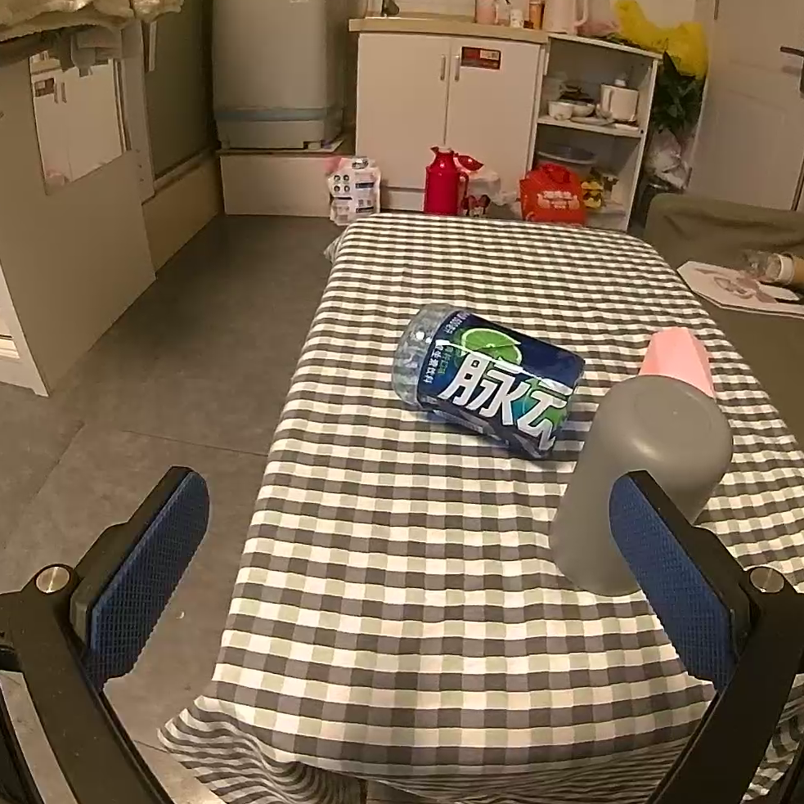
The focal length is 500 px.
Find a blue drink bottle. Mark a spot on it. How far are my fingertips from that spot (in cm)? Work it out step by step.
Where the fingertips would meet: pixel (407, 461), depth ≈ 13.1 cm
Blue drink bottle: pixel (492, 382), depth ≈ 28.8 cm
Ahead = object depth − fingertip depth = 28.8 − 13.1 = 15.7 cm
Right of the fingertips ≈ 4.9 cm
Down from the fingertips ≈ -0.5 cm
Straight-line distance = √(ahead² + right² + down²) = √(15.7² + 4.9² + (-0.5)²) = 16.5 cm
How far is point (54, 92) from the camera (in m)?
0.883
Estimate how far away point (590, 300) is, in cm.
48.0
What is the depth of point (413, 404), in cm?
32.4
